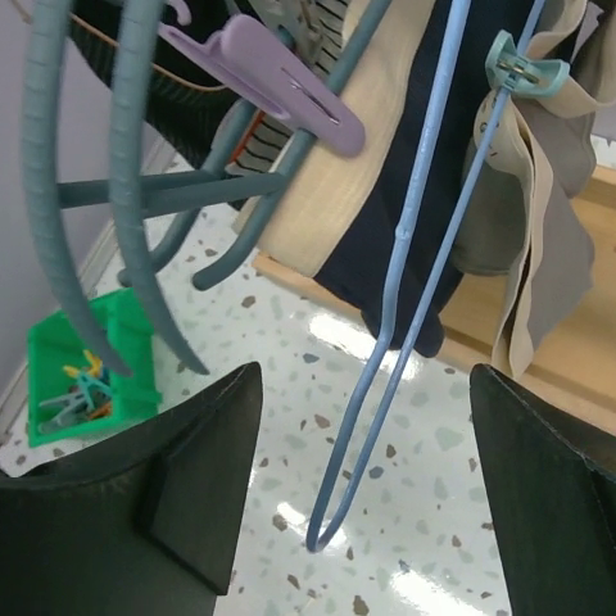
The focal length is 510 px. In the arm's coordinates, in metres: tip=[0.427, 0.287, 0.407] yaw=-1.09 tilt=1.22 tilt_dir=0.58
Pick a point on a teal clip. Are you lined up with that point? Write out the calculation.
Teal clip: at (526, 75)
Going straight down, the gripper lands at: (463, 456)
Error right in the image ≈ 0.060 m
Error up in the image ≈ 0.131 m
Image right, in the arm's axes = (cos(yaw), sin(yaw)) = (cos(-1.09), sin(-1.09)) = (0.462, -0.887)
Image up, in the arm's axes = (-sin(yaw), cos(yaw)) = (0.887, 0.462)
Move = error right · image right + error up · image up = 0.060 · (0.462, -0.887) + 0.131 · (0.887, 0.462) = (0.144, 0.007) m
New position = tip + move = (0.427, 0.287) + (0.144, 0.007) = (0.571, 0.294) m
Distance to move = √(0.144² + 0.007²) = 0.144 m
Lined up (within 0.02 m)? 0.144 ≥ 0.02, so no
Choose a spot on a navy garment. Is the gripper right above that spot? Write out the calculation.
Navy garment: at (392, 154)
Going straight down, the gripper lands at: (463, 456)
Error right in the image ≈ 0.004 m
Error up in the image ≈ 0.093 m
Image right, in the arm's axes = (cos(yaw), sin(yaw)) = (cos(-1.09), sin(-1.09)) = (0.462, -0.887)
Image up, in the arm's axes = (-sin(yaw), cos(yaw)) = (0.887, 0.462)
Move = error right · image right + error up · image up = 0.004 · (0.462, -0.887) + 0.093 · (0.887, 0.462) = (0.084, 0.039) m
New position = tip + move = (0.427, 0.287) + (0.084, 0.039) = (0.511, 0.326) m
Distance to move = √(0.084² + 0.039²) = 0.093 m
Lined up (within 0.02 m)? 0.093 ≥ 0.02, so no
